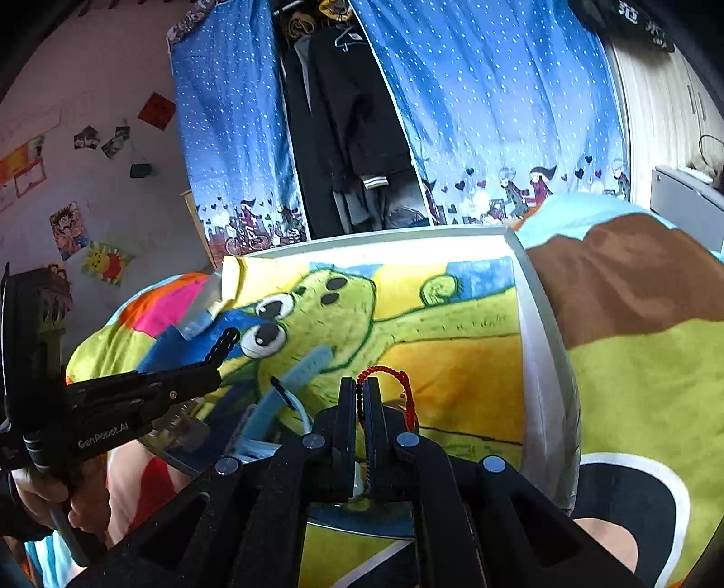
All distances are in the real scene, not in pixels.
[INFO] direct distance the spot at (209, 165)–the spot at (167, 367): 1094 millimeters
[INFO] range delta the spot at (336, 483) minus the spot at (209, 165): -887 millimeters
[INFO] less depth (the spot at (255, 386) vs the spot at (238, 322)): the spot at (255, 386)
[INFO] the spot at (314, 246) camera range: 306 millimeters
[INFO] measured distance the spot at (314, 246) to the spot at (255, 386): 166 millimeters
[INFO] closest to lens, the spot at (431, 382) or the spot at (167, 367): the spot at (431, 382)
